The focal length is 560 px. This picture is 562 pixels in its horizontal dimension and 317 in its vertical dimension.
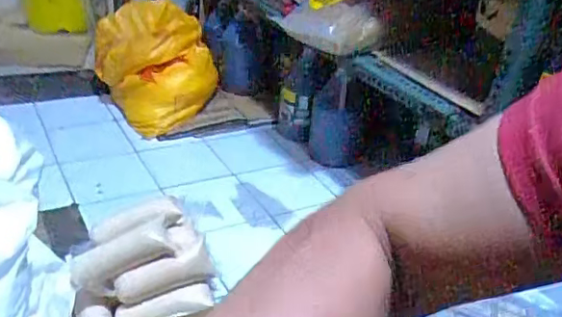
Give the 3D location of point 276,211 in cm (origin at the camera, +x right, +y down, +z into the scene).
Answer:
(-1.1, 13.0, 137.7)

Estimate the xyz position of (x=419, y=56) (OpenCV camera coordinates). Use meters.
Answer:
(0.265, -0.196, 1.078)

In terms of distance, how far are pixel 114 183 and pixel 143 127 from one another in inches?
9.07

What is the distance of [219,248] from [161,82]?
713 millimetres

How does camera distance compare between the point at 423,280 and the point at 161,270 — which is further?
the point at 161,270

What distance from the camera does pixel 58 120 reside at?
165.7 centimetres

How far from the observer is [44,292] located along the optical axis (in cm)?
70.3

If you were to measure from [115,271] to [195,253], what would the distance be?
11.2 centimetres

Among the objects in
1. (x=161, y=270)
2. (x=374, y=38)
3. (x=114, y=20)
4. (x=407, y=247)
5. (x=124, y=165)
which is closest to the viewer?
(x=407, y=247)

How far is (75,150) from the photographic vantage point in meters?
1.520

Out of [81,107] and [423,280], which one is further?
[81,107]

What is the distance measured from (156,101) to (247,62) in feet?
1.123

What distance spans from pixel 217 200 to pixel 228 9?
0.503 m

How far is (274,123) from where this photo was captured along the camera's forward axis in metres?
1.673

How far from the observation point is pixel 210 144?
5.345 feet

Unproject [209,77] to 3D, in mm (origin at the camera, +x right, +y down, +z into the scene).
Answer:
(-235, -265, 1844)

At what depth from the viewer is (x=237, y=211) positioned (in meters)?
1.344

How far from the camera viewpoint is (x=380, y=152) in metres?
1.560

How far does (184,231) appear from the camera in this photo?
2.719 ft

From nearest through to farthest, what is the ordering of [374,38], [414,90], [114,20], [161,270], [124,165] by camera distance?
[161,270] → [414,90] → [374,38] → [124,165] → [114,20]

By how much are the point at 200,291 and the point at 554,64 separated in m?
0.649

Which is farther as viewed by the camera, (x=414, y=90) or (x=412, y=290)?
(x=414, y=90)

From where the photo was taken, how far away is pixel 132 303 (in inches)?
31.07
